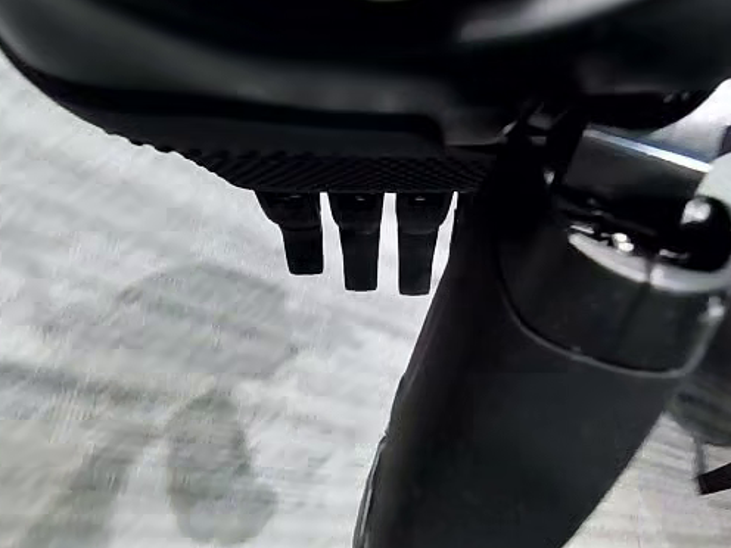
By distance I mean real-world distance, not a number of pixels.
Please estimate how far pixel 462,173 lies from pixel 39,100.
=> ~19.9cm.
how far away is pixel 383,528 from the camera in this shot
=> ~7.9cm.
Determine the distance from pixel 554,542 to pixel 597,472.
=> ~1.8cm.
Quick one: depth of pixel 597,472?
=> ~5.9cm.
